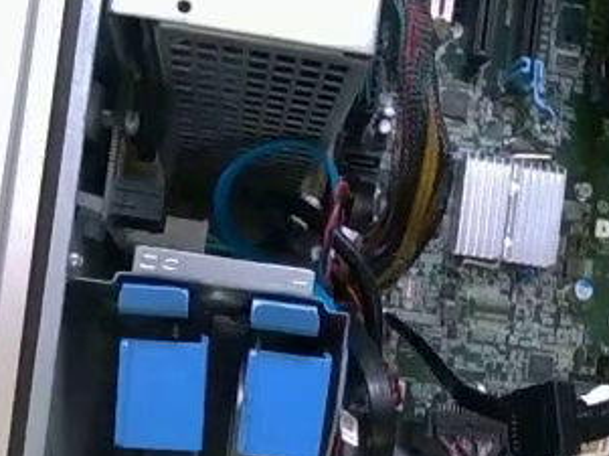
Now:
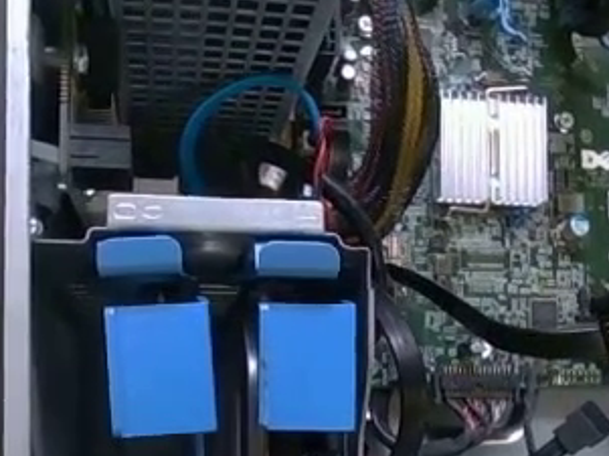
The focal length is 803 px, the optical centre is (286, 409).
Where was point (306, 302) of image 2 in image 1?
[291, 353]
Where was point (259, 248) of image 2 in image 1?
[255, 304]
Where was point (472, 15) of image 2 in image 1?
[510, 83]
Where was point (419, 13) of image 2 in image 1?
[461, 77]
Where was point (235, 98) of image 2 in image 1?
[268, 157]
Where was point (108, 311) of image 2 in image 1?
[123, 342]
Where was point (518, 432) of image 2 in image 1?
out of view
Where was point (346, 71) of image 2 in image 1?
[383, 126]
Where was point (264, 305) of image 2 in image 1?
[254, 351]
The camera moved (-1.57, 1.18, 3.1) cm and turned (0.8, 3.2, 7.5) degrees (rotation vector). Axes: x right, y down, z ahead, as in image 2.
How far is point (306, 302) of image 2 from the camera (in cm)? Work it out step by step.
In image 1: (291, 353)
Lens distortion: small
Without the rotation = (291, 353) rotated by (-0.8, -3.2, -7.5) degrees = (240, 367)
Disparity in x = 240 - 306 = -66 px
Pixels from centre = 240 - 286 = -46 px
Depth = (focal length * move right - pixels from centre * move ahead) / disparity = (803 * (-1.57) - (-46) * 3.1) / (-66) = (-1260.71 - (-142.6)) / (-66) = -1118.11 / (-66) = 16.9 cm
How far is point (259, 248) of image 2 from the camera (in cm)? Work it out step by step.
In image 1: (255, 304)
Lens distortion: small
Without the rotation = (255, 304) rotated by (-0.8, -3.2, -7.5) degrees = (197, 323)
Disparity in y = 323 - 248 = 75 px
Pixels from centre = 323 - 409 = -86 px
Depth = (focal length * move down - pixels from centre * move ahead) / disparity = (803 * 1.18 - (-86) * 3.1) / 75 = (947.54 - (-266.6)) / 75 = 1214.14 / 75 = 16.2 cm
